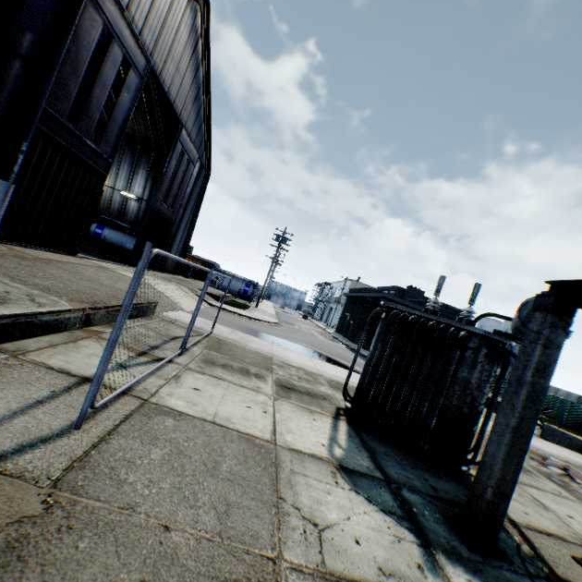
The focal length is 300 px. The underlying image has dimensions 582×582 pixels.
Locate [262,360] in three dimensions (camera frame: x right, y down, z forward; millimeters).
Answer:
(-921, 2284, 9628)

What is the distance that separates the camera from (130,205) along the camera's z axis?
2986 cm

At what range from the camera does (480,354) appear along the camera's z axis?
612 cm

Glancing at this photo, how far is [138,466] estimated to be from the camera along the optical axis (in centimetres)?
304

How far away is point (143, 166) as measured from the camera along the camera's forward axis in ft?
95.5

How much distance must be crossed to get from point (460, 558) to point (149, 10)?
833 inches

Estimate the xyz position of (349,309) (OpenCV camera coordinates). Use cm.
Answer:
(844, 264, 4258)

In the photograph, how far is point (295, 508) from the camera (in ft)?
10.8

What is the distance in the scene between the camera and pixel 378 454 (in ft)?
18.4

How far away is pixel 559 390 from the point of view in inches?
1386

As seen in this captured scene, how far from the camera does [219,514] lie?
2.82 metres

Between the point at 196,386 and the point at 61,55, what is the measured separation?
41.6 feet

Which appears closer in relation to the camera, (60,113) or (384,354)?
(384,354)

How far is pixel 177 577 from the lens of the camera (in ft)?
6.95

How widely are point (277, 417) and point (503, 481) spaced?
3.50 metres

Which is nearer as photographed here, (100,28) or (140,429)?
(140,429)

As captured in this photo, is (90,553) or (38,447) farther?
(38,447)

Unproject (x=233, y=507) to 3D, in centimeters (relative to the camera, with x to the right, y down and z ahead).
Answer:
(-58, 218, 297)

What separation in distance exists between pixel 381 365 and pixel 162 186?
66.3 feet

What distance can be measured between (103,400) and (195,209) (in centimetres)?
2832

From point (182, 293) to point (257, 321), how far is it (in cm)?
620

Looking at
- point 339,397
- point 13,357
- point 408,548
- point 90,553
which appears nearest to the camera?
point 90,553

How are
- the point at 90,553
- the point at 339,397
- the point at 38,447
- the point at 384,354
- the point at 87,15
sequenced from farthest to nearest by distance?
1. the point at 87,15
2. the point at 339,397
3. the point at 384,354
4. the point at 38,447
5. the point at 90,553
